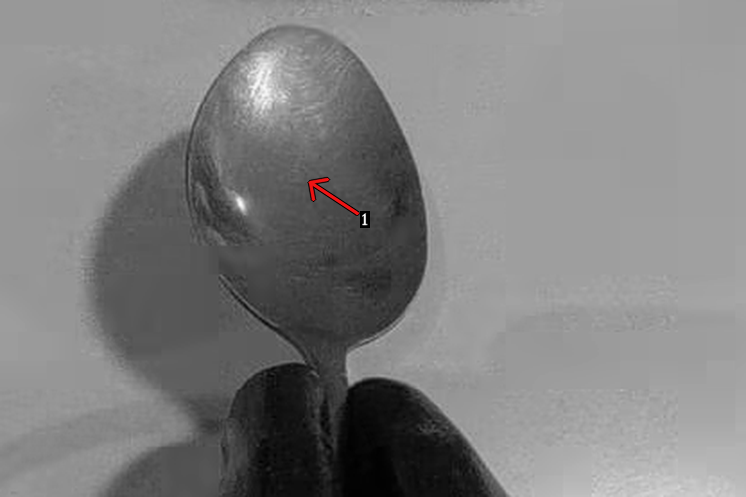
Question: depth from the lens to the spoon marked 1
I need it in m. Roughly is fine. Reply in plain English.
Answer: It's roughly 0.12 m from the lens.

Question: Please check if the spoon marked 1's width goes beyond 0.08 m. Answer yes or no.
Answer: no

